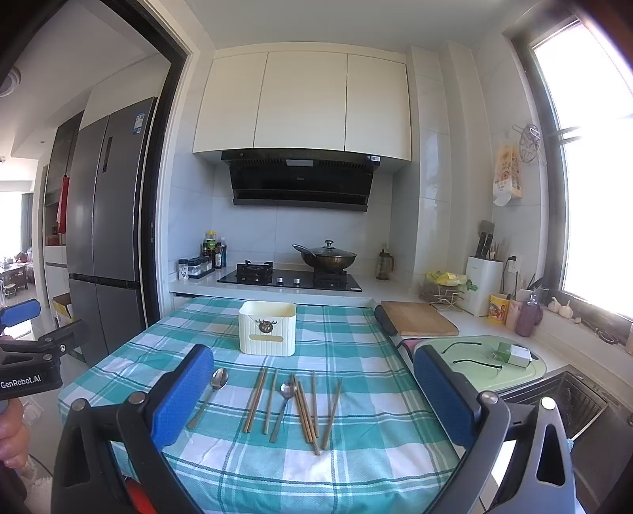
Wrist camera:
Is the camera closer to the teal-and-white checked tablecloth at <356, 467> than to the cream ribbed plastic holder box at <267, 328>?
yes
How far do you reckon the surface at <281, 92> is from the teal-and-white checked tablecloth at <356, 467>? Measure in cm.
about 161.6 cm
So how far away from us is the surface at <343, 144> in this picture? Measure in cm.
about 117.9 cm
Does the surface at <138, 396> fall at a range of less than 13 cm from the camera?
yes
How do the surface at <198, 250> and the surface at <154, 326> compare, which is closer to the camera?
the surface at <154, 326>
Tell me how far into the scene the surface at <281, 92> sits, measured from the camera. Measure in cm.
about 111.7 cm
